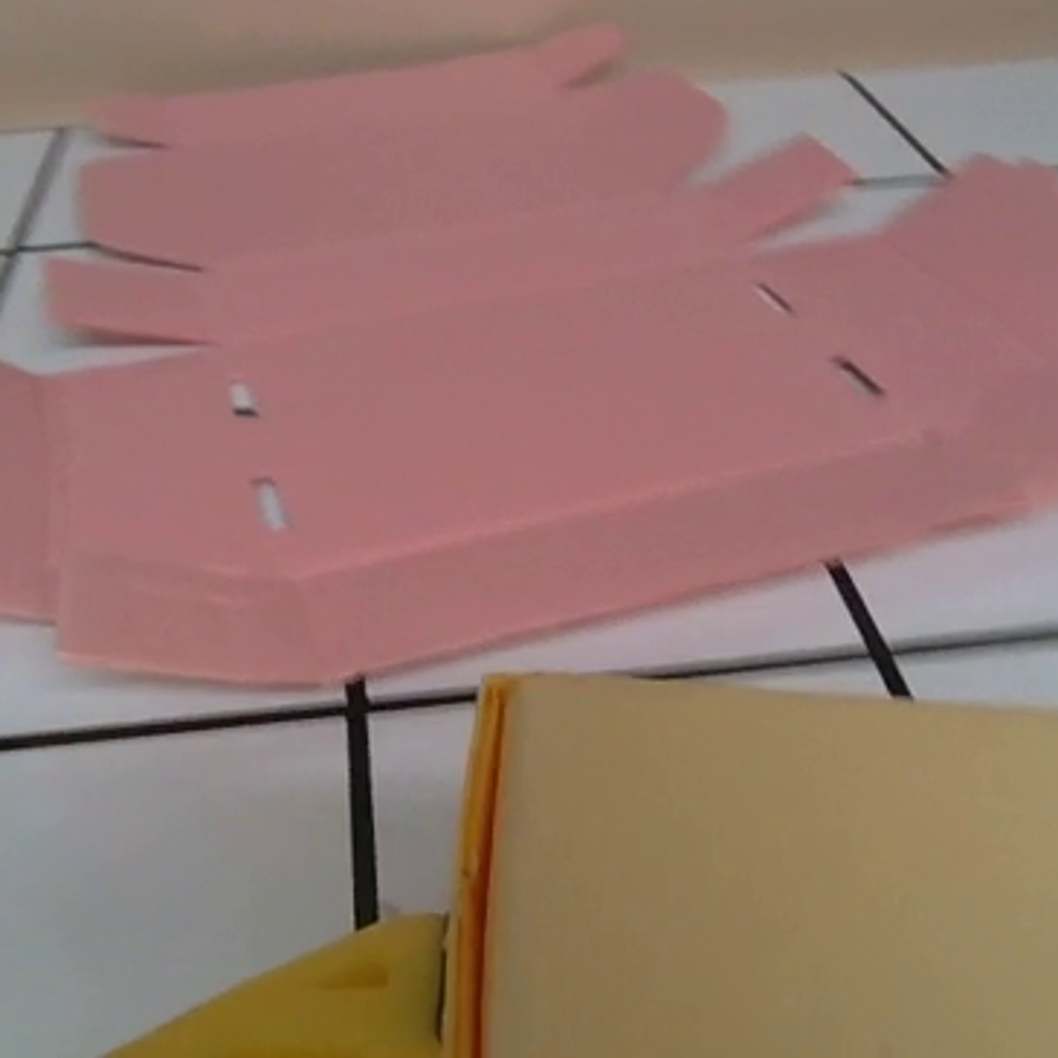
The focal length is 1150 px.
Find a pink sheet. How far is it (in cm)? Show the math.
Position in the image: (201, 210)
Edges: (86, 224), (721, 126)
Size in pixels = sqrt((721 - 86)^2 + (224 - 126)^2) = 643 px
Physical size ≈ 21.0 cm
Depth = focal length * physical size / size in pixels = 1150 * 21.0 / 643 = 37.6 cm
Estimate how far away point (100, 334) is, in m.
0.314
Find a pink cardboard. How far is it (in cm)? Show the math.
Position in the image: (427, 94)
Edges: (104, 135), (617, 58)
Size in pixels = sqrt((617 - 104)^2 + (135 - 58)^2) = 519 px
Physical size ≈ 19.5 cm
Depth = focal length * physical size / size in pixels = 1150 * 19.5 / 519 = 43.2 cm
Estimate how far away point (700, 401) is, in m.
0.277
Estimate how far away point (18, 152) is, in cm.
41.1
